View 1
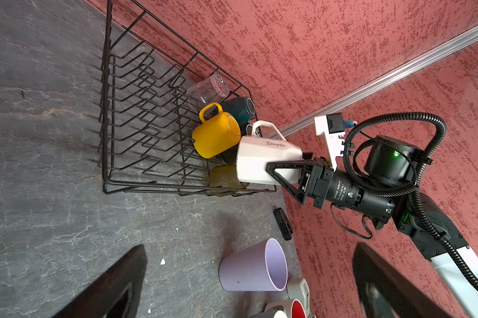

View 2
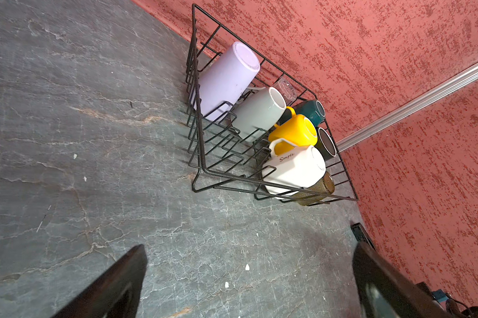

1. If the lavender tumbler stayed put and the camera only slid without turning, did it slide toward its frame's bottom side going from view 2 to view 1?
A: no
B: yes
A
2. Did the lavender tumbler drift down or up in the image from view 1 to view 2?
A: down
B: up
B
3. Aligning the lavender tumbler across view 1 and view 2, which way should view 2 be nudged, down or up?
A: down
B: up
A
